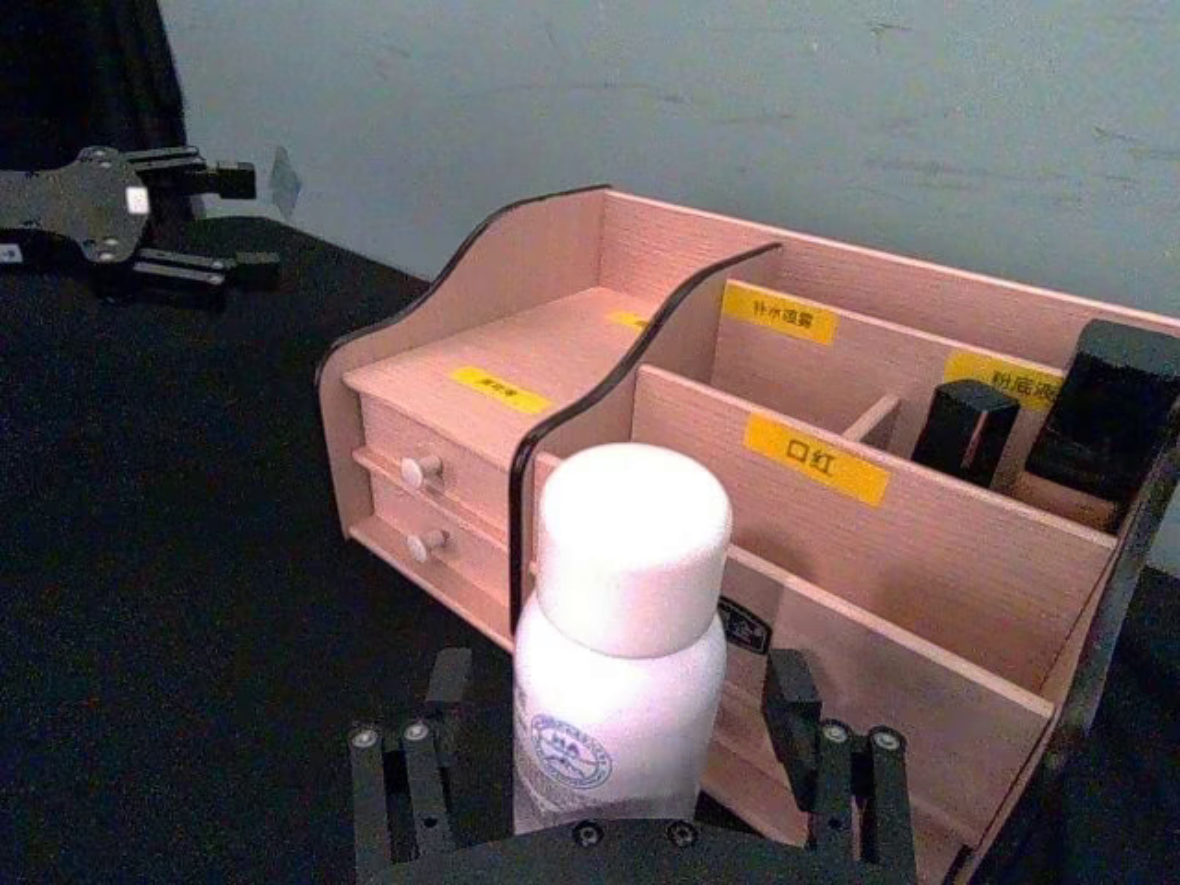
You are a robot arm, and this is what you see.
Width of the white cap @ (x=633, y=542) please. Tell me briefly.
Looks like 3.3 cm.
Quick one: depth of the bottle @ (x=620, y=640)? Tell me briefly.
12.8 cm from the camera.
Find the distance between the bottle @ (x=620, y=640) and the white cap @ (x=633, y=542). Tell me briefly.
Somewhere around 2.0 cm.
